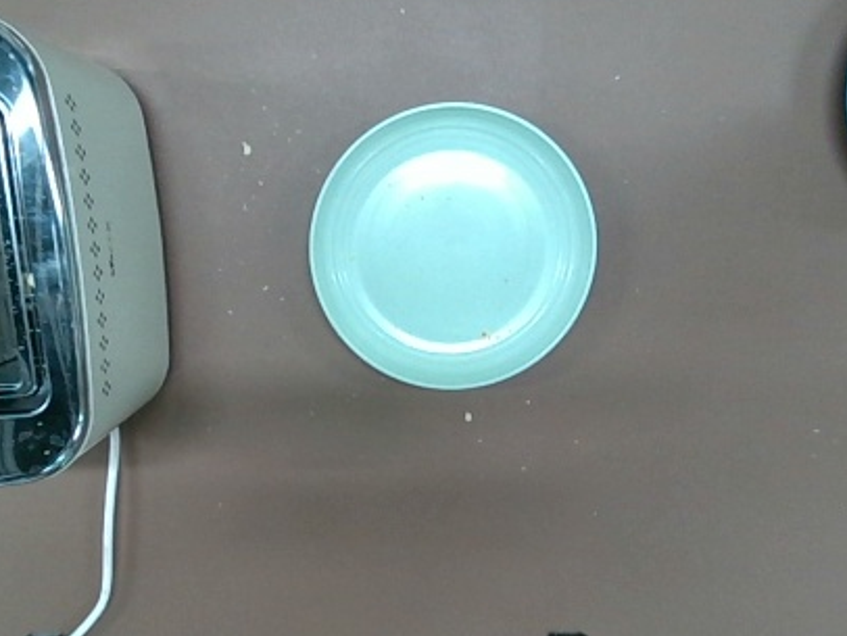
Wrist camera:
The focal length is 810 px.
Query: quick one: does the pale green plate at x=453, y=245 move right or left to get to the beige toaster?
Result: Left.
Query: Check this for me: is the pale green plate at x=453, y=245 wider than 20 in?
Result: No.
